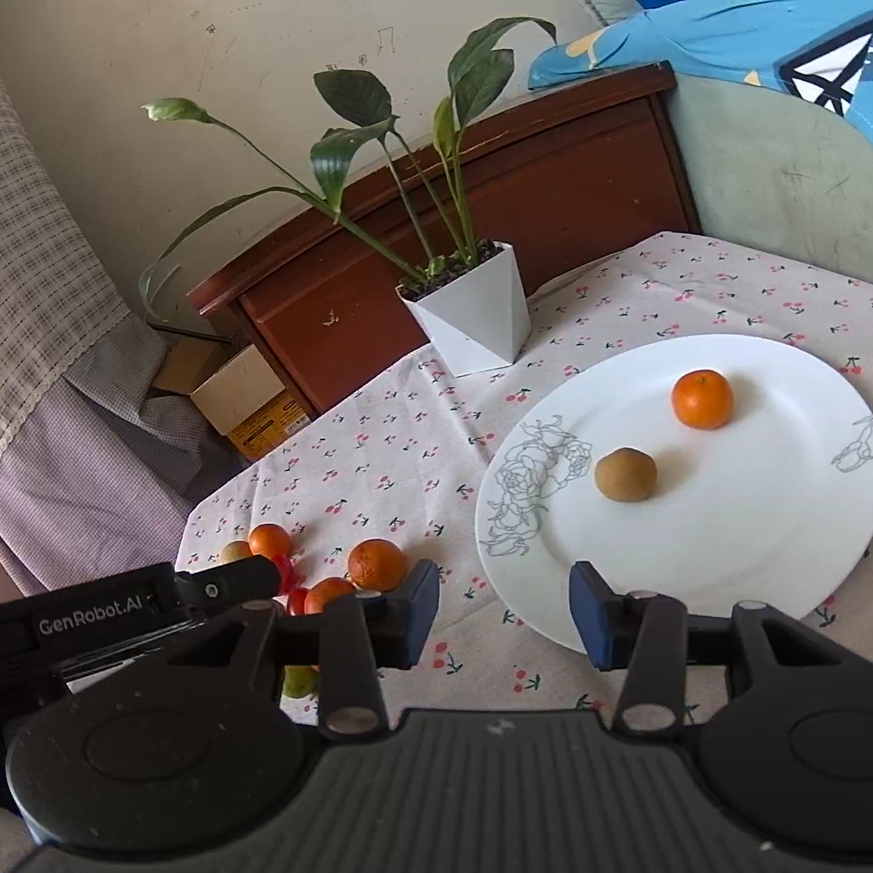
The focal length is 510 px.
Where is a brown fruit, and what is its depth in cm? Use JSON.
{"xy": [624, 477], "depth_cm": 23.0}
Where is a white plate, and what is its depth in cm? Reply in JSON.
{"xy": [763, 507], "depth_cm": 20.0}
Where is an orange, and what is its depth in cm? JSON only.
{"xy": [703, 400], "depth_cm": 23.6}
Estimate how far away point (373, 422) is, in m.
0.422
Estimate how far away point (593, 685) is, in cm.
18.2
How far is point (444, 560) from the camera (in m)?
0.268
